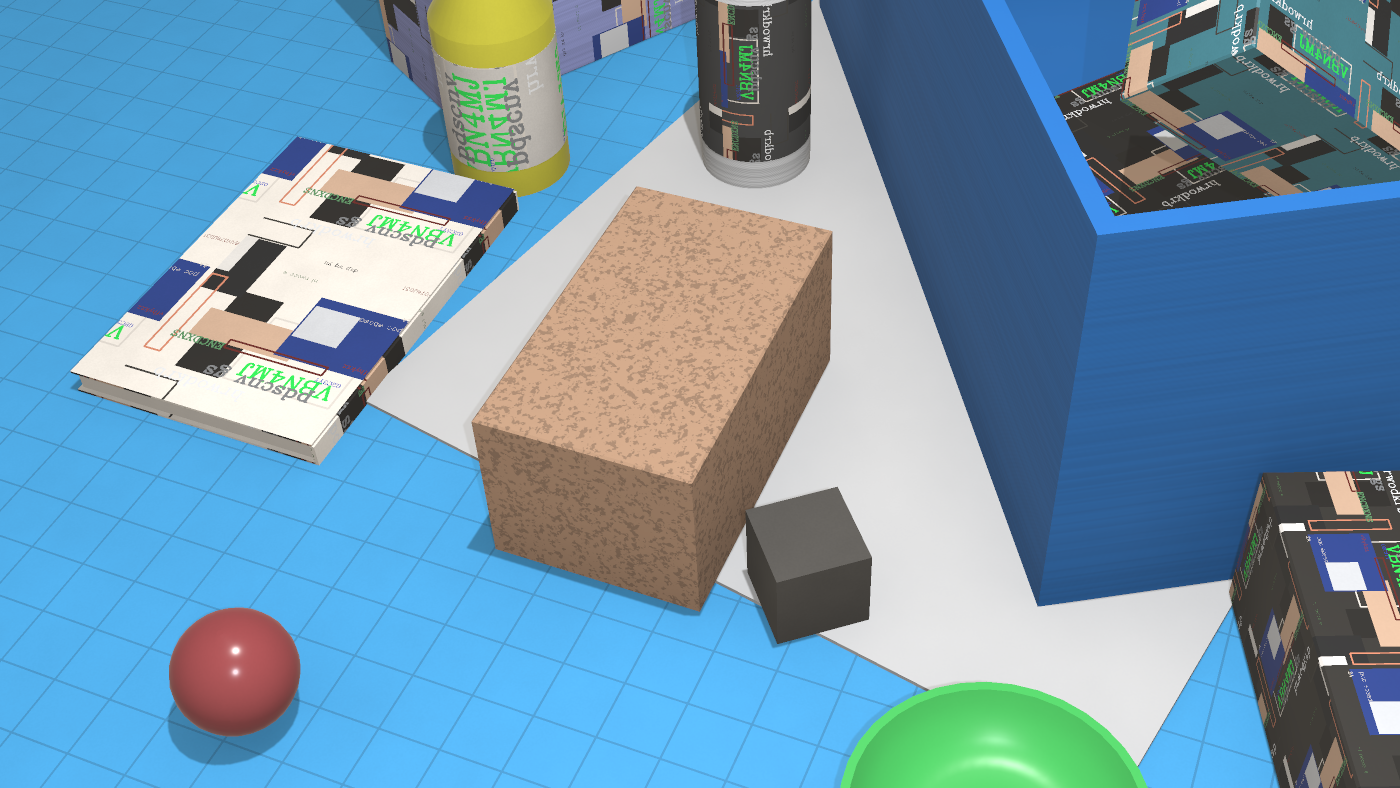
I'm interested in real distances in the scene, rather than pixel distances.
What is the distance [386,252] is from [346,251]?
1.8 cm

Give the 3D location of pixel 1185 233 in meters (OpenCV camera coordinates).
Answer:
(0.139, -0.046, 0.488)

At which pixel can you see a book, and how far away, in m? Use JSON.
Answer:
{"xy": [299, 298], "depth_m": 0.723}

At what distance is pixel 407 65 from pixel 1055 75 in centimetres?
31.9

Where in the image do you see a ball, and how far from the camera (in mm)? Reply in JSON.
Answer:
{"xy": [234, 672], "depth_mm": 552}

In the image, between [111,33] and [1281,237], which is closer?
[1281,237]

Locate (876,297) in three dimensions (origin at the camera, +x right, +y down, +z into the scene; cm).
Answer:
(7.5, -4.1, 72.3)

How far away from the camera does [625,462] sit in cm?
56.6

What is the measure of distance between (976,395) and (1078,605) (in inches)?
3.70

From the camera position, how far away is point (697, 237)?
647 mm

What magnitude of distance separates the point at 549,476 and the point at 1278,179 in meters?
0.30

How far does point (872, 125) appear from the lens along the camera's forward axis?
78.7 centimetres

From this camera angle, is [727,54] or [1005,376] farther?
[727,54]

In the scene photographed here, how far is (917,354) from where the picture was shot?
69.7 centimetres

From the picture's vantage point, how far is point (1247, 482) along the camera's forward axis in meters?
0.57

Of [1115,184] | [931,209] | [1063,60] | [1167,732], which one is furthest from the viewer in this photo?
[1063,60]

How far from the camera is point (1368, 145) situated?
0.61 m

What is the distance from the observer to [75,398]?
70.1cm

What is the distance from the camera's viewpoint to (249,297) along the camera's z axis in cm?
72.4
